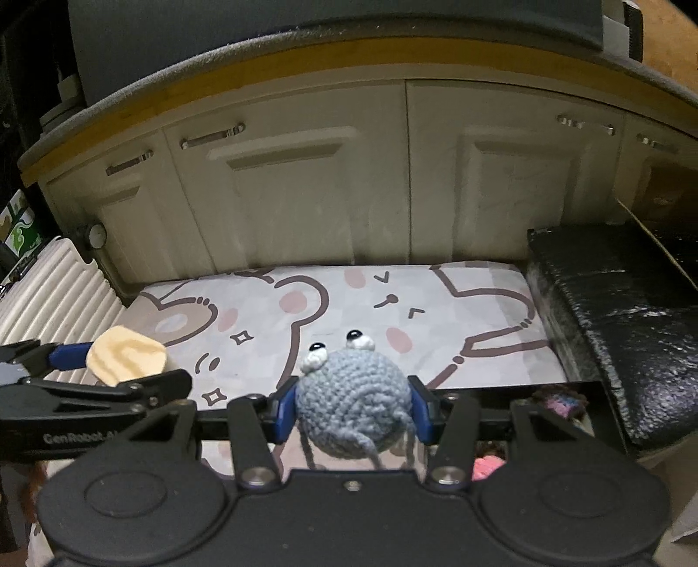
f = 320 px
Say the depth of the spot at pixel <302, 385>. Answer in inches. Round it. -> 5 inches.
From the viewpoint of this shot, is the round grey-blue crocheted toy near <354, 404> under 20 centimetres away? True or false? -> True.
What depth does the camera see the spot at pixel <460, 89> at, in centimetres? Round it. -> 33 centimetres.
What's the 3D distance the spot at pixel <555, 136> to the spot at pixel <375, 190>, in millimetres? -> 281 millimetres.
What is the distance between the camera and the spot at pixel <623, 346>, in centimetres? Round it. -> 27 centimetres.
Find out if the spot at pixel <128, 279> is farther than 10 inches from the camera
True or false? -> True.
